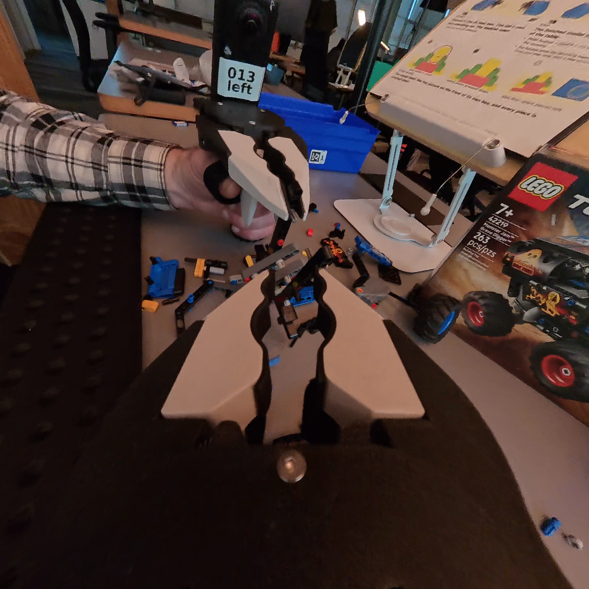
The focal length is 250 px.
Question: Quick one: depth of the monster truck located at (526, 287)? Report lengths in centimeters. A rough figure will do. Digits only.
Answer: 24

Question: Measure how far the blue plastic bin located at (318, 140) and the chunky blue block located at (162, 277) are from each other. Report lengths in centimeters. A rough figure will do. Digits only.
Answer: 47

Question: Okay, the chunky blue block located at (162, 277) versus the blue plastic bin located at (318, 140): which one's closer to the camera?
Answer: chunky blue block

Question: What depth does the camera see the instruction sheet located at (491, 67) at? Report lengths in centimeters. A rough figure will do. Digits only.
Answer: 32

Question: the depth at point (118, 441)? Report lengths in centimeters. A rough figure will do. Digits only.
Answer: 6

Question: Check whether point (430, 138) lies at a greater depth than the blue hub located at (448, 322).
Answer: Yes

